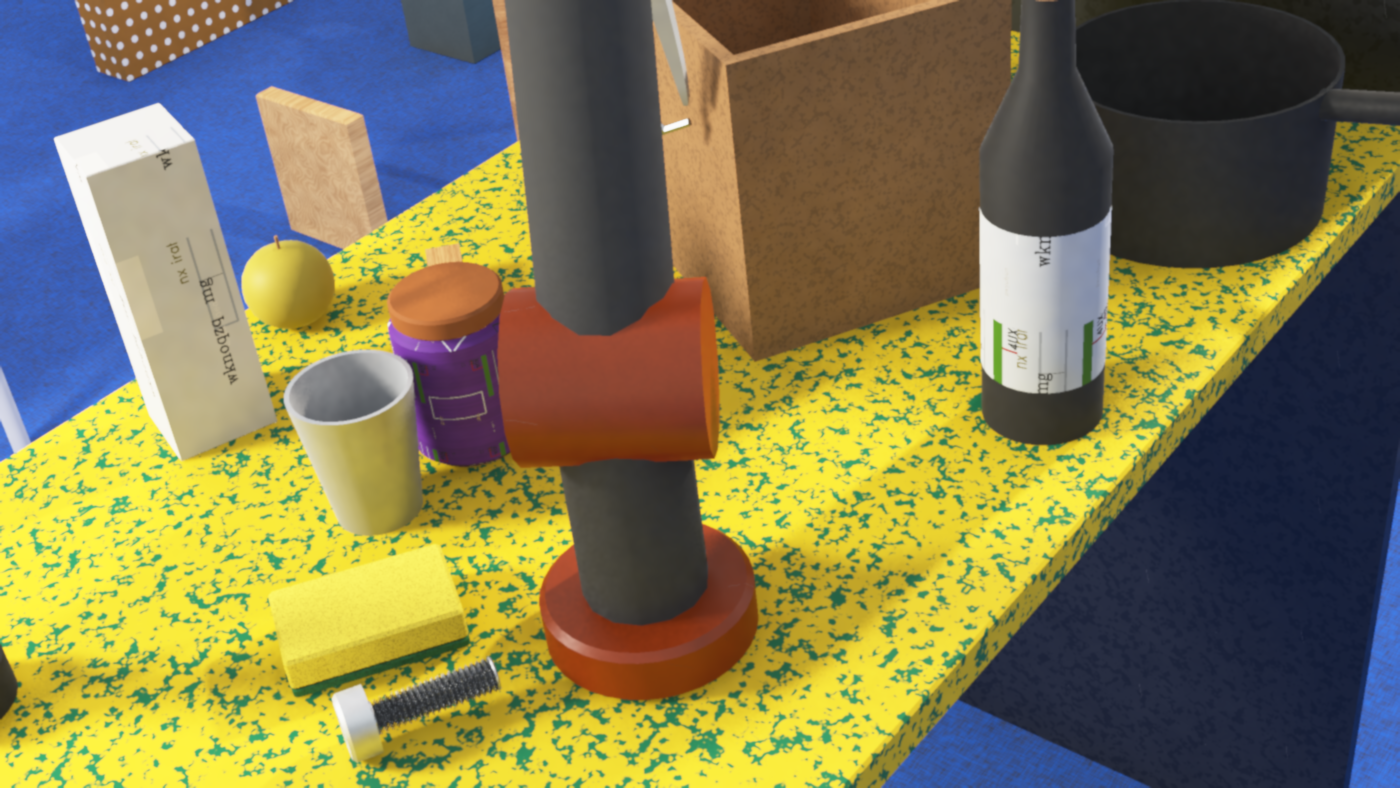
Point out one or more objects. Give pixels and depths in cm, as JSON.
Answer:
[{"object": "pot", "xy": [1217, 166], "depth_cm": 120.1}, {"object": "jar", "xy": [452, 359], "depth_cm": 109.2}]

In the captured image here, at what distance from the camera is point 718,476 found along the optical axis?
3.655 feet

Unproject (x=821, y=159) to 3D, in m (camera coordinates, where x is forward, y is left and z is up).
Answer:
(1.149, -0.078, 0.151)

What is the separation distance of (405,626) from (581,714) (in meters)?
0.11

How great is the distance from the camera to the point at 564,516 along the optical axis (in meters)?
1.10

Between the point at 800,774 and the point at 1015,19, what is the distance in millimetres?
888

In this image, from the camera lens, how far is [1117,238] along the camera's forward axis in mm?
1264

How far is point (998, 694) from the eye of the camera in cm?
208.9

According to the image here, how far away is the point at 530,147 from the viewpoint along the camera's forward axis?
0.85m

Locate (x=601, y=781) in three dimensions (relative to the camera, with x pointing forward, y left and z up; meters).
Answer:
(0.918, 0.051, -0.199)

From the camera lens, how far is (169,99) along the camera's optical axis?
12.375 feet

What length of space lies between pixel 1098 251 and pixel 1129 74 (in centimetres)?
38.2

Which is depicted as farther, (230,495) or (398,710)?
(230,495)

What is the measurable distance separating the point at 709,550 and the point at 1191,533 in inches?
35.68

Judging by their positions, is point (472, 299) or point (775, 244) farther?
point (775, 244)

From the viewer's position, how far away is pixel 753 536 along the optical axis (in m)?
1.06

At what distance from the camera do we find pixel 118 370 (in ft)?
9.60

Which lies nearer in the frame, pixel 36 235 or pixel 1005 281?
pixel 1005 281
